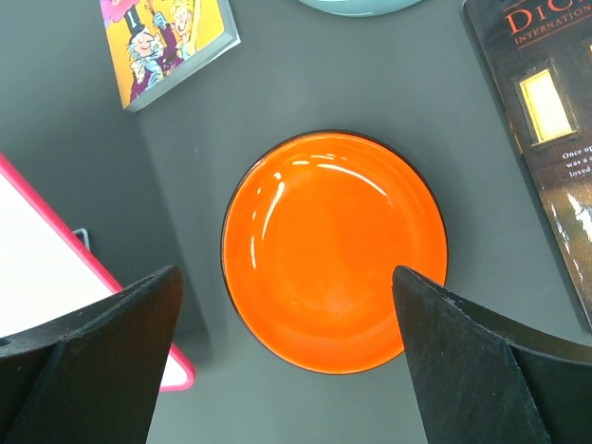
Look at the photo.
Question: Let me know the depth of the flat orange plate at (334, 253). Give it in cm. Answer in JSON.
Answer: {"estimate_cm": 24.8}

Question: Ranking the cartoon-cover book at (173, 40) and the spot at pixel (43, 268) by distance from the camera, which comes out farther? Answer in JSON.
Answer: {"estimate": "cartoon-cover book at (173, 40)"}

Question: I need to know which of the spot at pixel (490, 243) and the spot at pixel (252, 160) is farther from the camera. Answer in JSON.
Answer: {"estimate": "spot at pixel (252, 160)"}

Question: In this picture, how far from the camera is the spot at pixel (553, 259) in cm? Answer in JSON.
Answer: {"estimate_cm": 20.0}

Question: What's the depth of the spot at pixel (64, 136) in this frame in cm? Answer in JSON.
Answer: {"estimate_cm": 39.8}

Question: How far away from the viewer does the spot at pixel (186, 51) sit in cm? Answer in JSON.
Answer: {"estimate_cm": 30.0}

Question: How far back from the lens is the spot at pixel (141, 268) in cm? Answer in JSON.
Answer: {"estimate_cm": 34.2}

Question: How far do you reckon the flat orange plate at (334, 253) is from the cartoon-cover book at (173, 40) in cm? Answer in JSON.
Answer: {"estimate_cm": 22.3}

